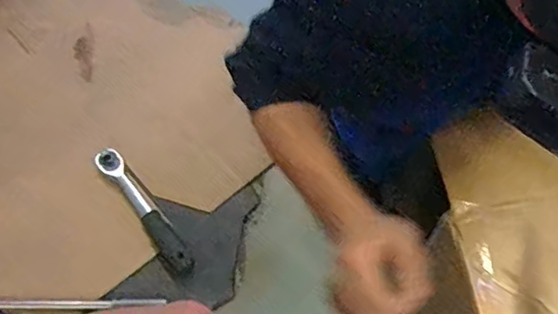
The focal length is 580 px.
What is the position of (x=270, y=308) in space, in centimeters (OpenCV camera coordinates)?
(-1.2, 22.0, 84.9)

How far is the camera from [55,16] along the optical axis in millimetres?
1081

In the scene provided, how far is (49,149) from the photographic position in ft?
3.215

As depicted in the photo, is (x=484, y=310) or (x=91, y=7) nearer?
(x=484, y=310)

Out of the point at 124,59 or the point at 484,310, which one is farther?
the point at 124,59

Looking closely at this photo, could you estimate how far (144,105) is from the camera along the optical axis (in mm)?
1030

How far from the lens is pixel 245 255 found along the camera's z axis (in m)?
0.877

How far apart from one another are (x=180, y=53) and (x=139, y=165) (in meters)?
0.223

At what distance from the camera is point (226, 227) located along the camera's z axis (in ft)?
2.960

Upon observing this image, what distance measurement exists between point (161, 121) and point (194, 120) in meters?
0.059

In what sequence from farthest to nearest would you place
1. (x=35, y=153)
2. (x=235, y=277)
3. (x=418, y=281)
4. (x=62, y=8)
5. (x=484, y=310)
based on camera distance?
(x=62, y=8)
(x=35, y=153)
(x=235, y=277)
(x=484, y=310)
(x=418, y=281)

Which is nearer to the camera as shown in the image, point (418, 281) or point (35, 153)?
point (418, 281)

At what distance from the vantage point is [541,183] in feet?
2.058

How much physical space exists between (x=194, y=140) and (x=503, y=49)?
58.0 centimetres

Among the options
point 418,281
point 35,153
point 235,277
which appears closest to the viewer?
point 418,281

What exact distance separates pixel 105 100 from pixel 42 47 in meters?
0.184

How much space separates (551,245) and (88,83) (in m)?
0.756

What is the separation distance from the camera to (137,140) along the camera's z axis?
1.024 meters

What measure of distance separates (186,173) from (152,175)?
5.9 centimetres

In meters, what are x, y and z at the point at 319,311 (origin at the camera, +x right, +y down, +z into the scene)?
(0.059, 0.226, 0.855)

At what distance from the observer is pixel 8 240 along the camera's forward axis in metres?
1.023

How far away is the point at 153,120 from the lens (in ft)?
3.384

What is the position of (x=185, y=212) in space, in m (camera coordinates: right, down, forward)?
(-0.144, 0.086, 0.899)
